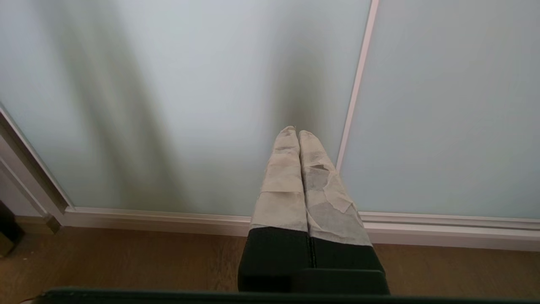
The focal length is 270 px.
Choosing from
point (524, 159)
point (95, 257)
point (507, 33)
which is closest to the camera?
point (507, 33)

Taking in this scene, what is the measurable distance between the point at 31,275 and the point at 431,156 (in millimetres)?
1153

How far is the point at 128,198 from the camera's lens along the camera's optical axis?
2.747ft

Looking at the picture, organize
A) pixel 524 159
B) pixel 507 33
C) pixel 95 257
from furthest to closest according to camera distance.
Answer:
pixel 95 257 > pixel 524 159 > pixel 507 33

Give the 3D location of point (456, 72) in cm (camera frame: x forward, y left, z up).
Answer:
(51.3, -35.0, 15.3)

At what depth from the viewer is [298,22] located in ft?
1.575

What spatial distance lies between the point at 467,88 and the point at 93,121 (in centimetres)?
82.4

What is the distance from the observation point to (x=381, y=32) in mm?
479

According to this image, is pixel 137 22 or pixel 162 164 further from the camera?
pixel 162 164

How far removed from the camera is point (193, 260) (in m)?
0.824

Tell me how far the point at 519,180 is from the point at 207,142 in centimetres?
78.0

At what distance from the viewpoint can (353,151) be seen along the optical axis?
657 mm

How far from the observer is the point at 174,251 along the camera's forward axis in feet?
2.772

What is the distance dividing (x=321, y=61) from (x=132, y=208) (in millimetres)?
729

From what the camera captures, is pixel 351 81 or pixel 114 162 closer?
pixel 351 81

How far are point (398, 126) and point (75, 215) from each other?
99.6 cm

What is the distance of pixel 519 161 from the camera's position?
0.636 meters

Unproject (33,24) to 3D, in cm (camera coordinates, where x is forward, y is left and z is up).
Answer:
(51.3, 45.1, 24.4)

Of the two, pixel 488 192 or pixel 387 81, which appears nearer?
pixel 387 81

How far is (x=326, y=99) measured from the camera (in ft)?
1.879

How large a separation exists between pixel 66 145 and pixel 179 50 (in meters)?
0.439

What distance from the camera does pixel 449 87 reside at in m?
0.533

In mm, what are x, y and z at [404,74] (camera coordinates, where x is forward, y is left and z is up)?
(524, -257, 152)
